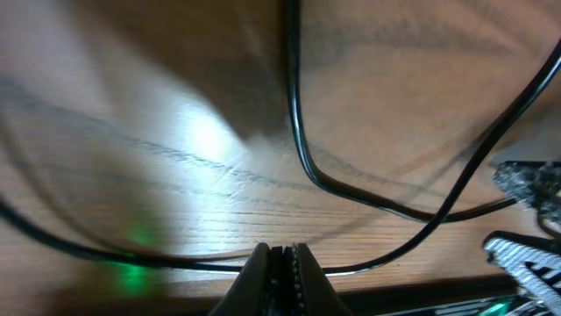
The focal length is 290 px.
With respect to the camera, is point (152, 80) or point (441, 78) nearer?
point (152, 80)

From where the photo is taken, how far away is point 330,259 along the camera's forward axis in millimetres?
190

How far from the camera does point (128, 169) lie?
4.03 inches

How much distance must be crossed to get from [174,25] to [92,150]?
51 mm

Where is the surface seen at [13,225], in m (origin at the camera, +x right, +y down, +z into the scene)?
(-0.102, 0.025, 0.107)

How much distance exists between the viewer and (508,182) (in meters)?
0.153

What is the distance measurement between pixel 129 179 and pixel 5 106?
0.040m

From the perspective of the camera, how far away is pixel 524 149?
0.158 m

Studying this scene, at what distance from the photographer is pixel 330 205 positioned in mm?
148

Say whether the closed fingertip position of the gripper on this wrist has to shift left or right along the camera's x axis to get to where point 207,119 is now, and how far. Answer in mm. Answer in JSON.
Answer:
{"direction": "left", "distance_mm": 24}

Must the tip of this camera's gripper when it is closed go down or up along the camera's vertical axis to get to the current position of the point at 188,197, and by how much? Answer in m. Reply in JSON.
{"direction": "up", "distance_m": 0.018}

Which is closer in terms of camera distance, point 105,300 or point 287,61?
point 287,61

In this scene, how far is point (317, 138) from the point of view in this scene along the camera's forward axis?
0.114m

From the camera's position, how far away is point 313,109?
0.341 feet

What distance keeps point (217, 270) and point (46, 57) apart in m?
0.130

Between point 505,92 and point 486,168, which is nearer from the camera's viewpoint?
point 505,92

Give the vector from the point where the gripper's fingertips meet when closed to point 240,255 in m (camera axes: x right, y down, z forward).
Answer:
(-0.023, 0.021, 0.065)

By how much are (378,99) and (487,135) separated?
74mm

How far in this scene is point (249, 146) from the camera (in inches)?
4.26

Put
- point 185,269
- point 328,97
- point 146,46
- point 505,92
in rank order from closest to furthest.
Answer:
point 146,46 → point 328,97 → point 505,92 → point 185,269

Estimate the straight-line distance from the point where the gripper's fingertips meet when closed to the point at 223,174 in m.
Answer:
0.041

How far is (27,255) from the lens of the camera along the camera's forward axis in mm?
119

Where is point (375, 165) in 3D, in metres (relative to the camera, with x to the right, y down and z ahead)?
(0.044, 0.003, 0.135)

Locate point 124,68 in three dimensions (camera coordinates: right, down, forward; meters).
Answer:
(-0.044, -0.025, 0.079)

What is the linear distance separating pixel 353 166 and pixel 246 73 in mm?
68

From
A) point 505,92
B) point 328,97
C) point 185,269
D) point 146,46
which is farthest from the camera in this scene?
point 185,269

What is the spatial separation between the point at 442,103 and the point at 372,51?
46mm
